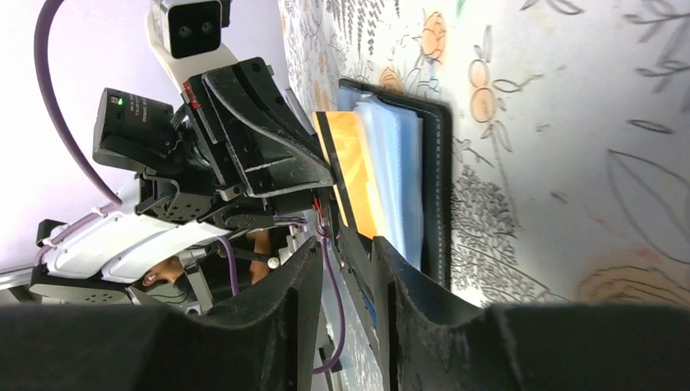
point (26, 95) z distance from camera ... 60.4cm
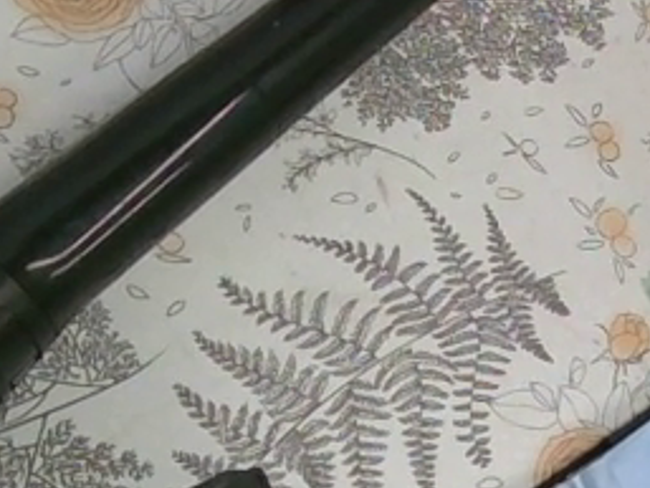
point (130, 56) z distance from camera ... 38.5cm
